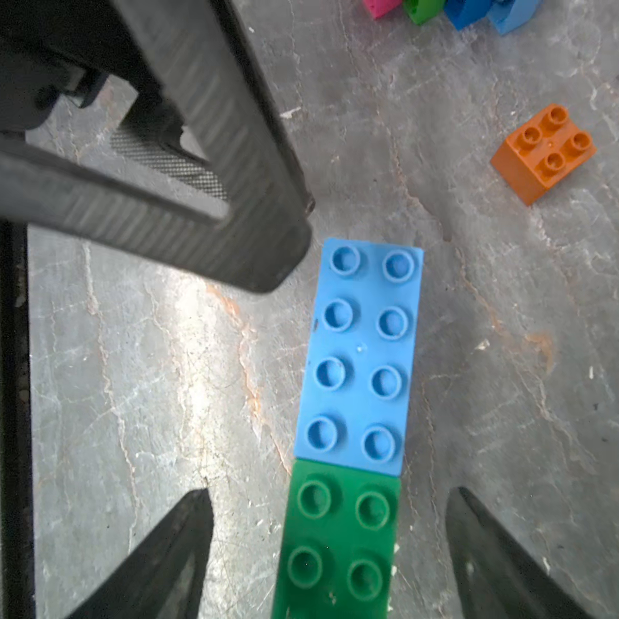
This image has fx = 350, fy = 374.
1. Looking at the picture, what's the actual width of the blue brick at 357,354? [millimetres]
roughly 31 millimetres
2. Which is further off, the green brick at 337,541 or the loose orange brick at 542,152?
The loose orange brick is further.
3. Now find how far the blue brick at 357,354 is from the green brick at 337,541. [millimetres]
I'd say 48 millimetres.
